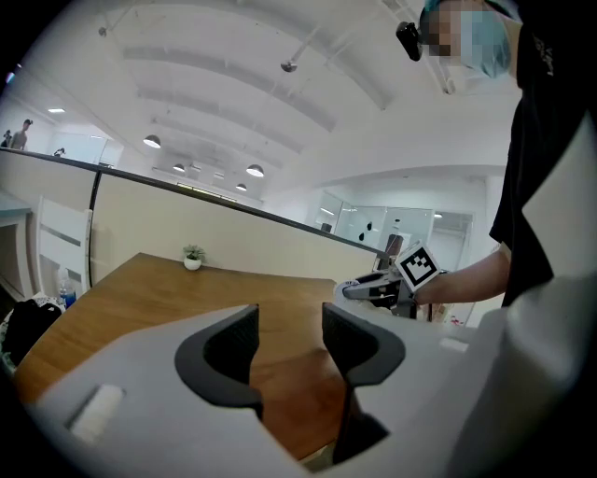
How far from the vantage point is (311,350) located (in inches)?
10.17

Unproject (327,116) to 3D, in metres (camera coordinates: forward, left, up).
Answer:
(2.640, -0.728, 2.821)

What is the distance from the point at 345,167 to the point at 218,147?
4296 millimetres

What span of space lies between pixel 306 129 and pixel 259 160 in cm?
214.8

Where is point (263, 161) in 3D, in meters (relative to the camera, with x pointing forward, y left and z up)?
(4.657, 1.190, 2.721)

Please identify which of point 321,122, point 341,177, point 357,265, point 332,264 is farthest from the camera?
point 321,122

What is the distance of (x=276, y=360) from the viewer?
21.0 centimetres

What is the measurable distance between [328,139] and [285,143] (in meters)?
1.332

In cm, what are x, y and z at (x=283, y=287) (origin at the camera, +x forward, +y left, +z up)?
(56.6, 5.6, -20.8)

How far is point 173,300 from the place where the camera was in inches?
10.18

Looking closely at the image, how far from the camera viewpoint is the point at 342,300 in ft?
0.905

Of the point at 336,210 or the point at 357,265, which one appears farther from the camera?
the point at 336,210

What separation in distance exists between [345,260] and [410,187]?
3.353m

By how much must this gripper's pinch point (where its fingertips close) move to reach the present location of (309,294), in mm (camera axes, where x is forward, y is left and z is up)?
(455, -45, -187)

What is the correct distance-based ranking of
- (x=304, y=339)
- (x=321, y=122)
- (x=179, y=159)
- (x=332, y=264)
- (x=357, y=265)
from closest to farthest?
(x=304, y=339) < (x=332, y=264) < (x=357, y=265) < (x=321, y=122) < (x=179, y=159)

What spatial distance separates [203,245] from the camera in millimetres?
496

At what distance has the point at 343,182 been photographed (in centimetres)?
273.0

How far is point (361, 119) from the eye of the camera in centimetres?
222.6

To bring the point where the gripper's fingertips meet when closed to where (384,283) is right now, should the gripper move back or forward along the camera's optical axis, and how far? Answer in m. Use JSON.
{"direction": "forward", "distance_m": 0.119}

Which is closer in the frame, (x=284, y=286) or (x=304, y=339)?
(x=304, y=339)

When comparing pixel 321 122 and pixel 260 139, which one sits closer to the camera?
pixel 321 122

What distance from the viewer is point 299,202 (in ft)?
13.374

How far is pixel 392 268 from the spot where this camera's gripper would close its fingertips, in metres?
0.231

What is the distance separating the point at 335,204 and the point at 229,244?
14.211 ft

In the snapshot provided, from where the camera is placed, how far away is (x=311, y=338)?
0.986 feet

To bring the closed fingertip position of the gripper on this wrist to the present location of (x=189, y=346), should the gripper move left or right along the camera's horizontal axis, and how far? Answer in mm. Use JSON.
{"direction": "left", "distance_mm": 57}

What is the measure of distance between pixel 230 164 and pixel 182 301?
6083 millimetres
